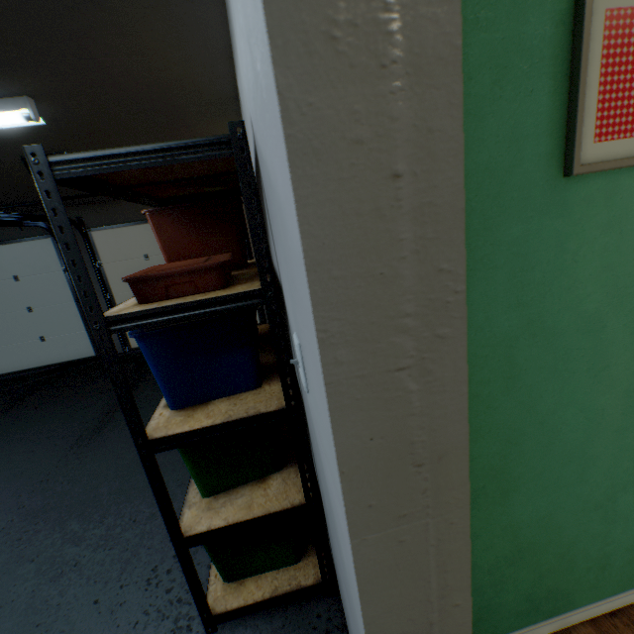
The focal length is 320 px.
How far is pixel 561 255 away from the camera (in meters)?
0.74

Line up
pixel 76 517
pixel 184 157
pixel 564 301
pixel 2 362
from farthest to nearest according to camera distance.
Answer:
1. pixel 2 362
2. pixel 76 517
3. pixel 184 157
4. pixel 564 301

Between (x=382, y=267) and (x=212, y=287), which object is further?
(x=212, y=287)

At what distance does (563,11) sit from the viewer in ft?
1.98

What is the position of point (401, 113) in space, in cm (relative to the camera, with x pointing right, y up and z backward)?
(9, 22, -34)

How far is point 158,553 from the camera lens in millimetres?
1845

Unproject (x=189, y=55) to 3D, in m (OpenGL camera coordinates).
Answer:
(-0.57, 1.16, -1.41)

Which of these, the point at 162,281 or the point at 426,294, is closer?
the point at 426,294

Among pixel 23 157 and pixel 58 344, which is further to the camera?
pixel 58 344

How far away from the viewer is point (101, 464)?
8.90 feet

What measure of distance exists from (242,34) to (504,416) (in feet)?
3.47

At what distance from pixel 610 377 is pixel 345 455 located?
88 centimetres

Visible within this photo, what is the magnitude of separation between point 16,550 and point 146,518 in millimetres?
798

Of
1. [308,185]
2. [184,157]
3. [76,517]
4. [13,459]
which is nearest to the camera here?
[308,185]

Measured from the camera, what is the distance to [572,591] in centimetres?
110

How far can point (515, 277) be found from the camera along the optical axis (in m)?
0.73

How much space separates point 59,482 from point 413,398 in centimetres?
330

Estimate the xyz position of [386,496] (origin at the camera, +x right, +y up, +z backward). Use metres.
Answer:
(0.10, -0.27, -0.47)

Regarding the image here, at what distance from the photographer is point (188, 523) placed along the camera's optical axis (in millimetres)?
1340

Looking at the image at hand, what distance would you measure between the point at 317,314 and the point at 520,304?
61cm

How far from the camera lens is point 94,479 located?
2.53 m

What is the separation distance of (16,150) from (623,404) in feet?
11.5

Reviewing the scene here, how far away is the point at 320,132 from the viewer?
1.08 ft
